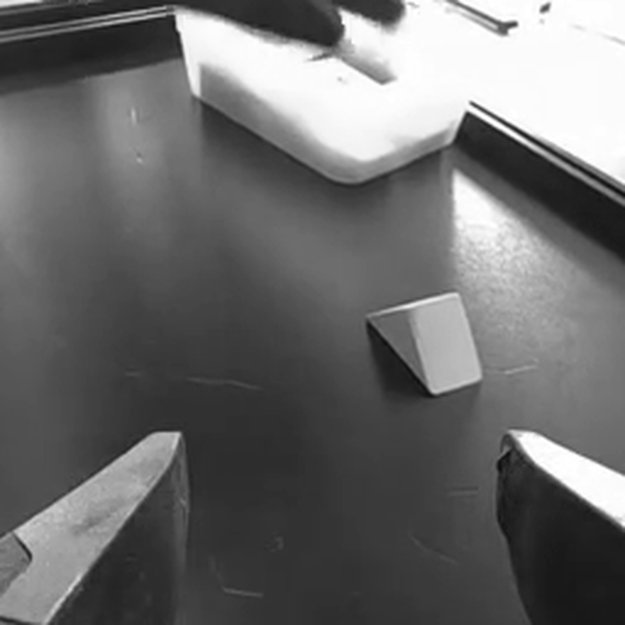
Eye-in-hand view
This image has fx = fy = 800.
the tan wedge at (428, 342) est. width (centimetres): 3.5
